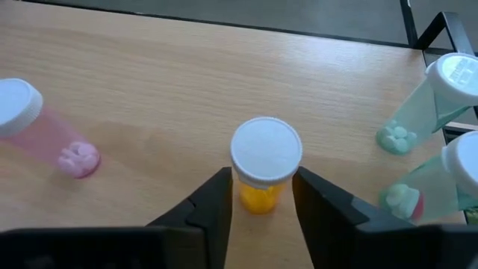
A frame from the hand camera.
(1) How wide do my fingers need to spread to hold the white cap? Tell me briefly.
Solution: 25mm or so.
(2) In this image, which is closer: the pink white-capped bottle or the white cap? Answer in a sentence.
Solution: Pretty sure it's the white cap.
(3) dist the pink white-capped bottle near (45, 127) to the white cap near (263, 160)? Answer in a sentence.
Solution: The distance is about 102mm.
